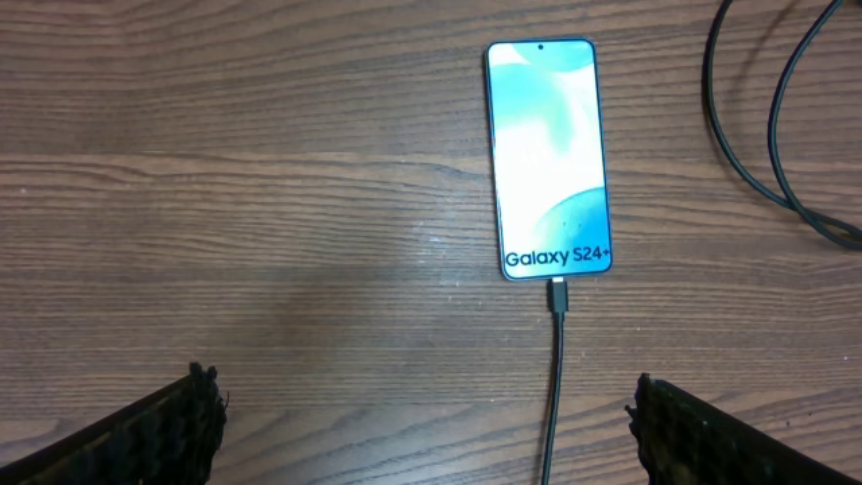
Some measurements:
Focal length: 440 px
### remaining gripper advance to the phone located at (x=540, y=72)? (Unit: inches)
9.4in.

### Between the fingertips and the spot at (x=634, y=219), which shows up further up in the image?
The spot at (x=634, y=219).

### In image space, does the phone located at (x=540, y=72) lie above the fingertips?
Yes.

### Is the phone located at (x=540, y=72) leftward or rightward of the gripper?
Right.

